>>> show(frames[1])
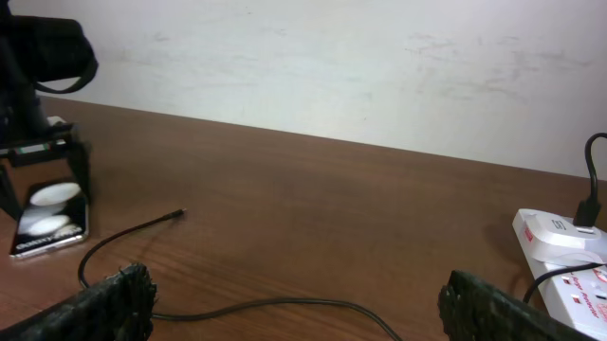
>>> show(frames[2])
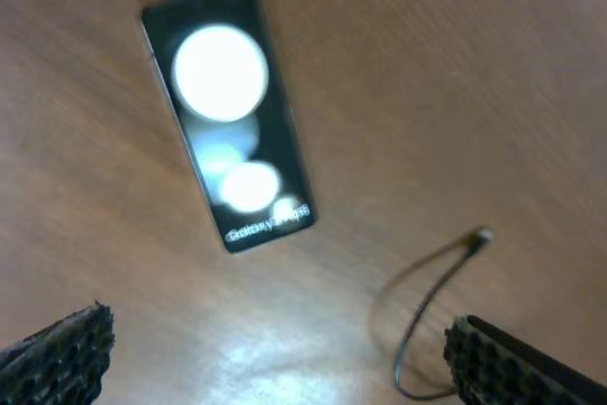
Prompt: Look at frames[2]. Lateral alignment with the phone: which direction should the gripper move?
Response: left

